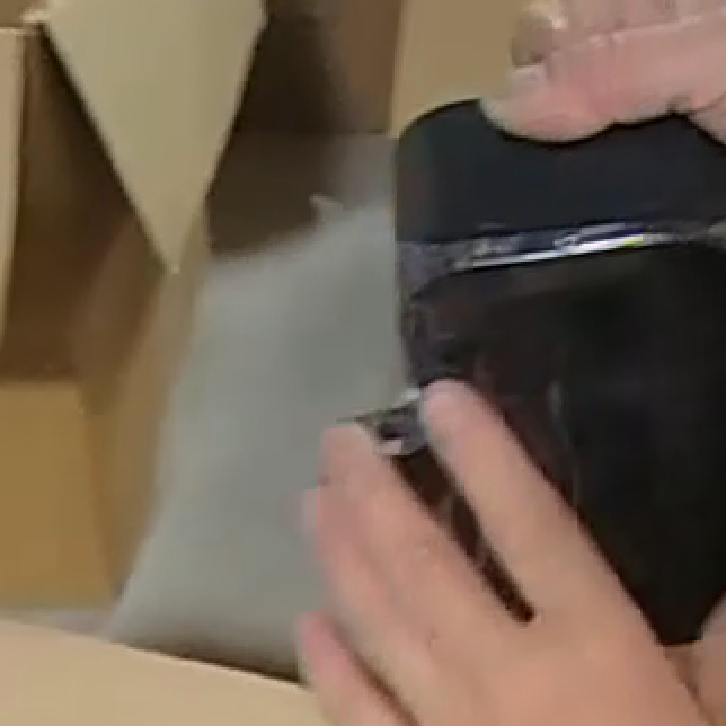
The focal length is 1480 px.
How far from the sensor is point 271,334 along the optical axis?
1667mm

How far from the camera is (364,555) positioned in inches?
16.00

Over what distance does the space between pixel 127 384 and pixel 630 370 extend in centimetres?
82.8

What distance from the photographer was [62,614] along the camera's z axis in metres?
1.278

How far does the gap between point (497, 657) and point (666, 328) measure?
3.95 inches

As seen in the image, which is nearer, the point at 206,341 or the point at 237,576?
the point at 237,576

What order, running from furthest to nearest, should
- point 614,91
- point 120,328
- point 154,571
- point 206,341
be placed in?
point 206,341, point 154,571, point 120,328, point 614,91

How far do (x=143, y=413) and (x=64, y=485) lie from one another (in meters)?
0.086

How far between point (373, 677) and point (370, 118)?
1.773m

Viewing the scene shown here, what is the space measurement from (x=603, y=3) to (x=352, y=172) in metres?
1.743

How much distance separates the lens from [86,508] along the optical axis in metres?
1.238

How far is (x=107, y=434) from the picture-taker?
1.207 metres

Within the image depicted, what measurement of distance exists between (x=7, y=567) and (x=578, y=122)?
975 millimetres

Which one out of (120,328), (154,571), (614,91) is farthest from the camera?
(154,571)

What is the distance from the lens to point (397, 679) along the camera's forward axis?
39.7 cm

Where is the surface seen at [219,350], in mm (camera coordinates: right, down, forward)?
(-157, -14, 1651)

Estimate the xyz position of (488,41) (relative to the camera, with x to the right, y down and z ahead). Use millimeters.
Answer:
(107, -275, 1247)

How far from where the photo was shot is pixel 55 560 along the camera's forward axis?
4.128 ft

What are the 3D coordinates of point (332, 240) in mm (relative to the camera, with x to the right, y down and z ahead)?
(-35, -144, 1735)

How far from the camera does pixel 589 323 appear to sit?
1.318 ft

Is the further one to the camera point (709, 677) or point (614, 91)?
point (709, 677)

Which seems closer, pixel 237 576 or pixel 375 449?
pixel 375 449

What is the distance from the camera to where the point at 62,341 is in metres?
1.147
